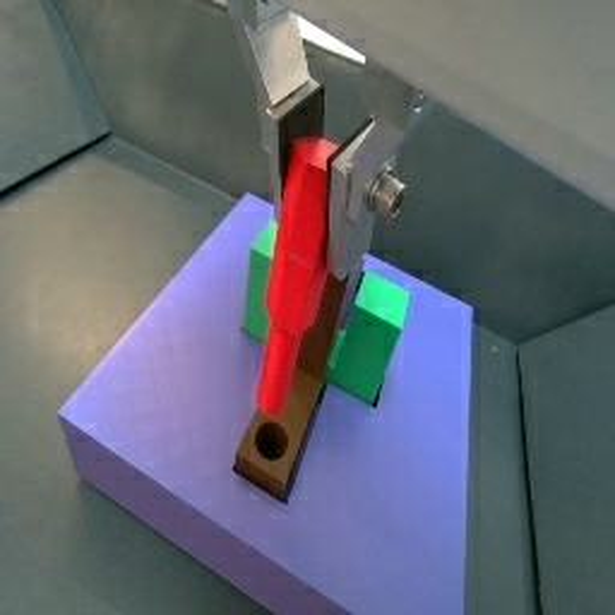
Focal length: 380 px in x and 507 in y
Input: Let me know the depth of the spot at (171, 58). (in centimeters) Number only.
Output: 43.7
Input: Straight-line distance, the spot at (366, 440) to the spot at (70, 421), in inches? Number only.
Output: 6.8
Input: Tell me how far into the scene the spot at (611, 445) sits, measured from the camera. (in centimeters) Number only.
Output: 28.0
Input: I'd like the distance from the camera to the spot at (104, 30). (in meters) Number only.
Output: 0.453
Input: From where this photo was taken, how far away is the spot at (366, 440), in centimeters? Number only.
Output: 23.6
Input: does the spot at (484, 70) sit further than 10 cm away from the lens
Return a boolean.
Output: False
